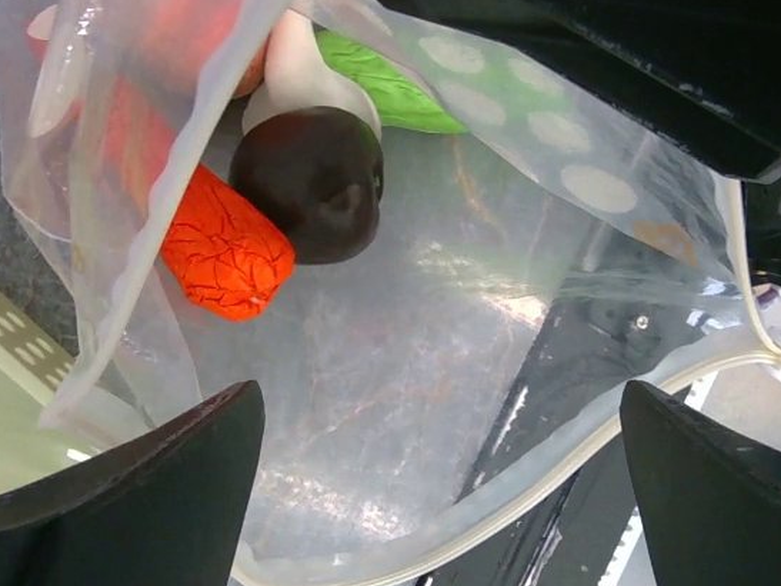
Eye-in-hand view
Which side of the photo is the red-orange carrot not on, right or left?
right
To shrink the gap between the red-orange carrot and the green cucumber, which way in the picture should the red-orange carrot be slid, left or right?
right
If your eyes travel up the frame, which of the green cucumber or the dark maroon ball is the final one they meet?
the green cucumber
